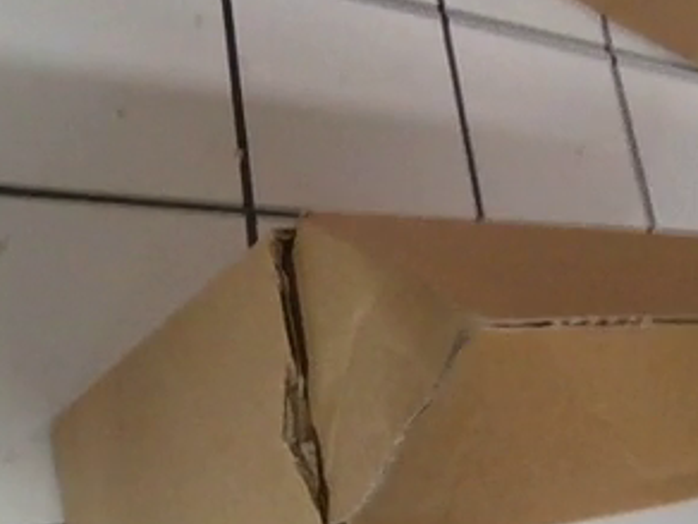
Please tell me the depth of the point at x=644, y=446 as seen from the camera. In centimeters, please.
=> Roughly 16.4 cm from the viewpoint.
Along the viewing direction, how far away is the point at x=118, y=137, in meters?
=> Close to 0.312 m.
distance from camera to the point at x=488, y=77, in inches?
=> It's roughly 16.0 in from the lens.
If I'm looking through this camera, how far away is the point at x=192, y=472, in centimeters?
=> Estimated at 18.2 cm.
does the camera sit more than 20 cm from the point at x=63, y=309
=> yes
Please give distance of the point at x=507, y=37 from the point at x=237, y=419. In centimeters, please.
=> Somewhere around 30.3 cm.
